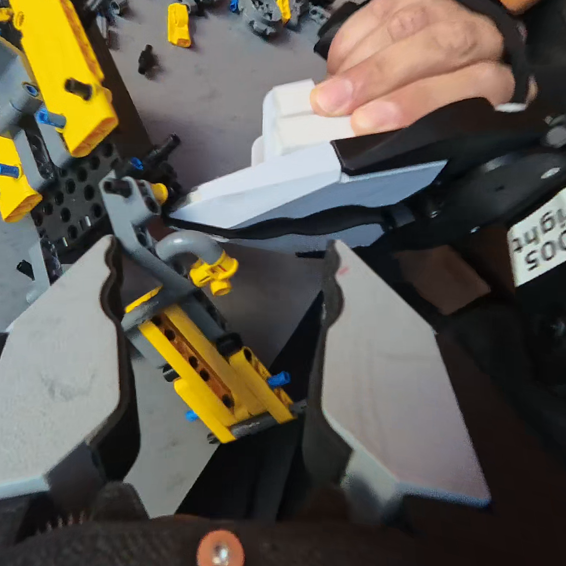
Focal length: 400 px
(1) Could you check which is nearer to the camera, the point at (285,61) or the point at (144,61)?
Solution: The point at (144,61).
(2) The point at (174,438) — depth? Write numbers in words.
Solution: One hundred eighty-one millimetres.
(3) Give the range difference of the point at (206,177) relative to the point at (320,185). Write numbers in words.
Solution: Ninety-eight millimetres.
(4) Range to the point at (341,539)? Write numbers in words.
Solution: Fifty-four millimetres.
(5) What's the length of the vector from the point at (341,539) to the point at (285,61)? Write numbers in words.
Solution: Three hundred forty-six millimetres.
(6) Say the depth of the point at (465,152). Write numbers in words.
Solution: One hundred fifty-one millimetres.
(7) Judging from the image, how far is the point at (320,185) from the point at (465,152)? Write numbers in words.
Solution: Fifty-two millimetres.
